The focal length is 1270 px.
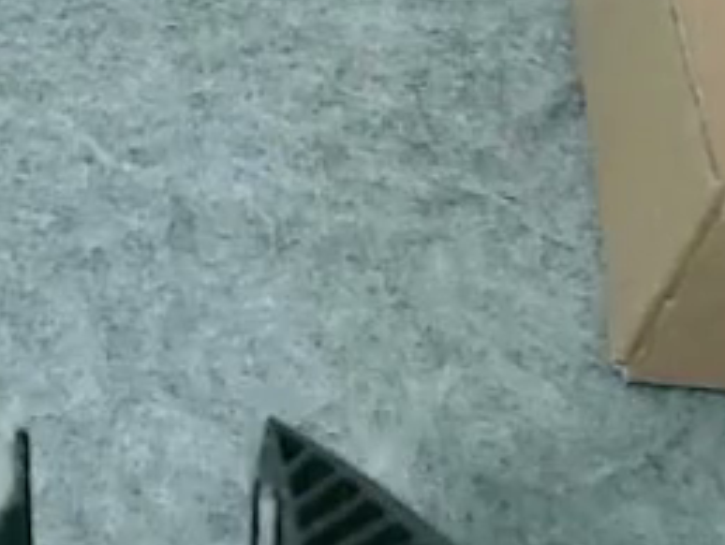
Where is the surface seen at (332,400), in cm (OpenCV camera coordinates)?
(-0.5, 2.3, 23.0)

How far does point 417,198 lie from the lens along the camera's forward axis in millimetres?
258

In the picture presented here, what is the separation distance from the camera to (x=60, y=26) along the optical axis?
0.277 m

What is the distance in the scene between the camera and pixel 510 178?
0.265 meters

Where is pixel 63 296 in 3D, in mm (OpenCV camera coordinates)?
(-57, 5, 236)

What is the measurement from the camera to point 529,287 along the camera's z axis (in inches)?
9.81

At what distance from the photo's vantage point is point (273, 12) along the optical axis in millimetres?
286

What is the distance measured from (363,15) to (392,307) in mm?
79

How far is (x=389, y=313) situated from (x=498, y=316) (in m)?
0.020

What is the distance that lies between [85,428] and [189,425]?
0.061 feet

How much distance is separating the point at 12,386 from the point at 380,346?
68 millimetres

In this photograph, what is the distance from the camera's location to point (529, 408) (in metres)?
0.234

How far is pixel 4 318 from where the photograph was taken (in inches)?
9.13

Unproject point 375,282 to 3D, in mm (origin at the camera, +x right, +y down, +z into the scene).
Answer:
(2, 2, 246)

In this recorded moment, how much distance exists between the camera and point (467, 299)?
0.807ft

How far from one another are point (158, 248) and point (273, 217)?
0.079 feet

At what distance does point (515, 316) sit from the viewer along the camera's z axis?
0.803ft

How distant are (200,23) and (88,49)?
0.026 m
